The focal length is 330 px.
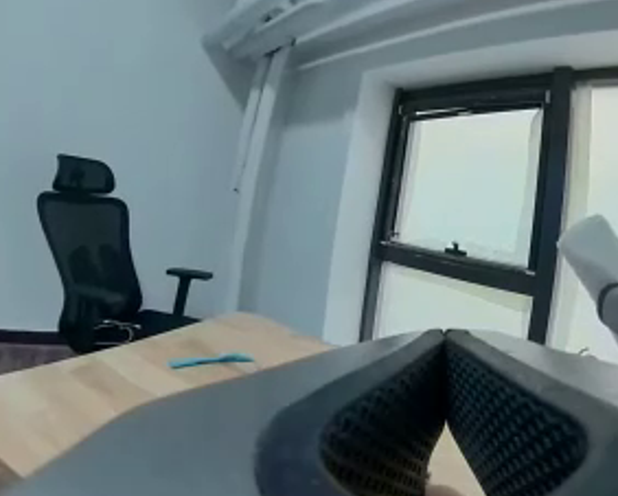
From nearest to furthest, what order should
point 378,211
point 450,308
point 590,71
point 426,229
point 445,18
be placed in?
point 590,71, point 445,18, point 450,308, point 426,229, point 378,211

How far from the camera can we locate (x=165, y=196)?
2133mm

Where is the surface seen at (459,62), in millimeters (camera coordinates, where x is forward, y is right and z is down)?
(1127, 586, -770)

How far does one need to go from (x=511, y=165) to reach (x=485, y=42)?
1.759 ft

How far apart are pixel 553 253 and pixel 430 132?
0.872m

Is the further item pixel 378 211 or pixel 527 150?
pixel 378 211

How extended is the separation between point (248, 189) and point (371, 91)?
2.928ft

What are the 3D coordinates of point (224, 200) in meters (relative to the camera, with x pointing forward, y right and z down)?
(2.350, -0.579, -0.306)

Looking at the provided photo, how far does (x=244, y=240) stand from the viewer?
6.608 ft

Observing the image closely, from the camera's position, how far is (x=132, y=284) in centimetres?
170.4

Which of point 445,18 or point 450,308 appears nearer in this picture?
point 445,18

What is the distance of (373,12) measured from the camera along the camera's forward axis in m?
1.267

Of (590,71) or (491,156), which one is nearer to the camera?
(590,71)

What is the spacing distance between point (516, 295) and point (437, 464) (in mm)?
962

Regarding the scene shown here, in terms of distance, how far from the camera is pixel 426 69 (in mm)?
1276

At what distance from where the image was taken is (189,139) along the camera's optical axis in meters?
2.129

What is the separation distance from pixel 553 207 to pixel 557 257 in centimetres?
19.2

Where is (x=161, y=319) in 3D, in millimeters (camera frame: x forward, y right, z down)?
(1684, -715, 349)

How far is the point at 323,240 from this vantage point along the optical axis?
66.31 inches

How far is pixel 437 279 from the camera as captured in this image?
1.486 meters

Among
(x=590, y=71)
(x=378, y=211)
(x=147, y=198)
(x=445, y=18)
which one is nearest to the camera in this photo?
(x=590, y=71)

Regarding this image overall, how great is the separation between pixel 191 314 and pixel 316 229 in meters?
1.165

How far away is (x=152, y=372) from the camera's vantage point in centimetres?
67.0
